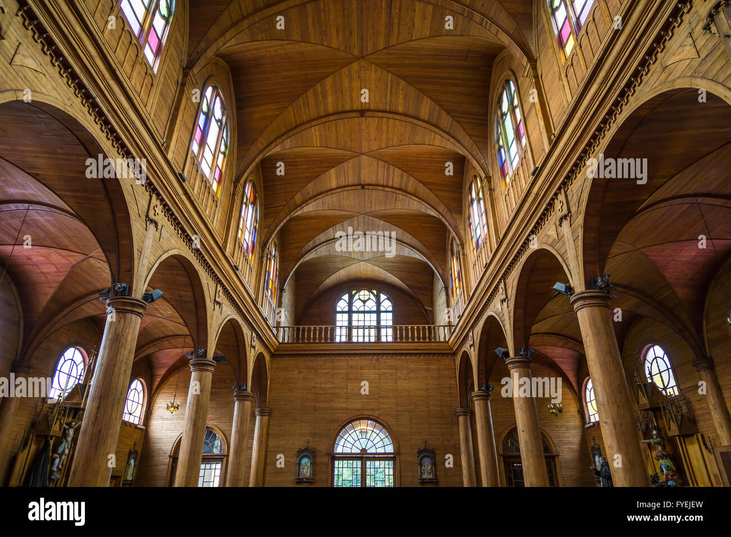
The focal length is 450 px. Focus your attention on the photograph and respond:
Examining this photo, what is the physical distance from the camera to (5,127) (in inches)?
255

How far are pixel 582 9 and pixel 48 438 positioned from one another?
1775 cm

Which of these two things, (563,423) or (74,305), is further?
(563,423)

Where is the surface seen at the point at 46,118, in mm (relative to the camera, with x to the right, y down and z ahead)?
(-4372, -2057, 6215)

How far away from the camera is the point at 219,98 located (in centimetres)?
1249

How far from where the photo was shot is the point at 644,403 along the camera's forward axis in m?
14.4

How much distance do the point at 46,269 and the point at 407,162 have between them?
475 inches

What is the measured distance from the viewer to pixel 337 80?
44.4ft

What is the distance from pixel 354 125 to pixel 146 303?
10.1 metres

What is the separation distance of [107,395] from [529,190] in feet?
28.0

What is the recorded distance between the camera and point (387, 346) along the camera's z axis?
19.1 meters

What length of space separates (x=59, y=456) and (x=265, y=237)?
9582 mm

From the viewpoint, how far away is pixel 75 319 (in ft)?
47.5

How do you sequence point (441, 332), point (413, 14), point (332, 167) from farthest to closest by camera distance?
1. point (441, 332)
2. point (332, 167)
3. point (413, 14)

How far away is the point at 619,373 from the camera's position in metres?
6.76

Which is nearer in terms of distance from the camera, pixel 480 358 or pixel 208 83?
pixel 208 83

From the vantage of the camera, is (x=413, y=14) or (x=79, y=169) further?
(x=413, y=14)

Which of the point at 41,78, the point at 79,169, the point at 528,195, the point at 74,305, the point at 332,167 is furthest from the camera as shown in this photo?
the point at 332,167

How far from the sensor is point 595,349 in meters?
6.97

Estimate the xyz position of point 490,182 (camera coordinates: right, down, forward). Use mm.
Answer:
(3685, -2554, 13398)

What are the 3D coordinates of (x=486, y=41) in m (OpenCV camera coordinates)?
(3.26, -6.11, 12.19)

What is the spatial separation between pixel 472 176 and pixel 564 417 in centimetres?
1108

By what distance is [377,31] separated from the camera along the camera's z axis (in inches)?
477
